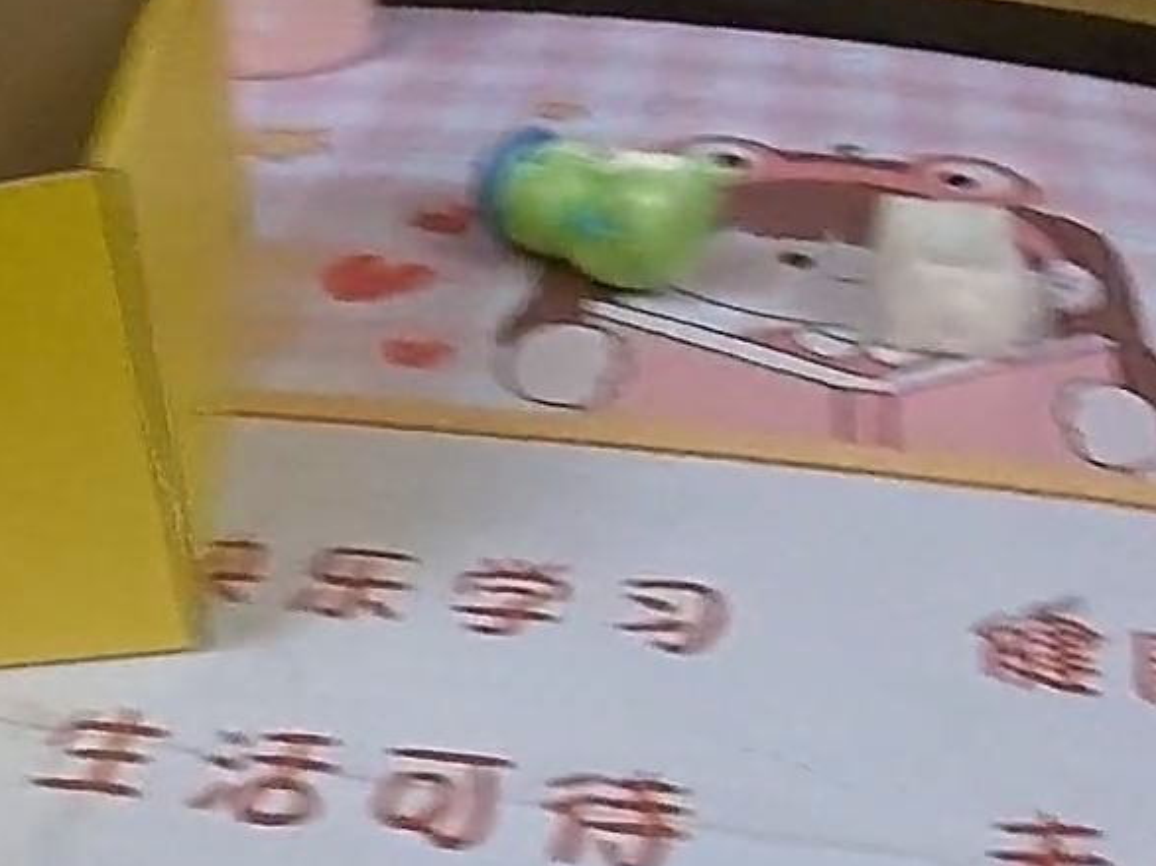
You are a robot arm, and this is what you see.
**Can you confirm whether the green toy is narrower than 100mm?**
yes

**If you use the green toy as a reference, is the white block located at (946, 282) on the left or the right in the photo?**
right

